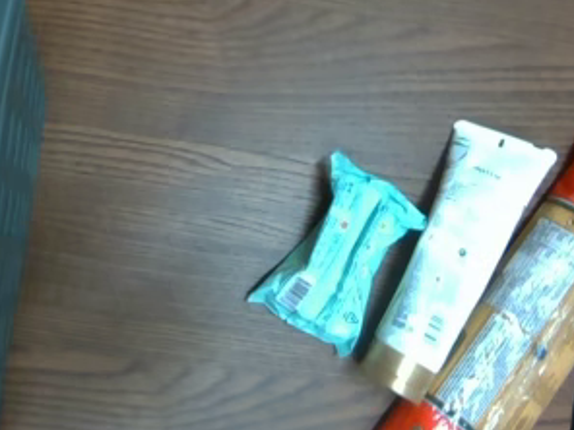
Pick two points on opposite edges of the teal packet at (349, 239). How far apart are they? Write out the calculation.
Physical span ≈ 12.1 cm
Opposite edges: (297, 328), (384, 181)
Span in the image = √((384 - 297)² + (328 - 181)²) = 171 px
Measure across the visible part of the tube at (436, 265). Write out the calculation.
Physical span ≈ 20.6 cm
Opposite edges: (375, 379), (508, 136)
Span in the image = √((508 - 375)² + (379 - 136)²) = 277 px
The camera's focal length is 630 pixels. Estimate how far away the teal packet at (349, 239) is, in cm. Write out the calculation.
Depth = focal length · physical span / span in the image = 630 · 12.1 / 171 = 44.6 cm
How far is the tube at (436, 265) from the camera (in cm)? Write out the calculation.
Depth = focal length · physical span / span in the image = 630 · 20.6 / 277 = 46.9 cm
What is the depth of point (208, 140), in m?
0.476
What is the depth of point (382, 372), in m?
0.432
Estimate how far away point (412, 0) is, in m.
0.507
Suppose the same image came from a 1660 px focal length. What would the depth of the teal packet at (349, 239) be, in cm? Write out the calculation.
Depth = focal length · physical span / span in the image = 1660 · 12.1 / 171 = 117.5 cm
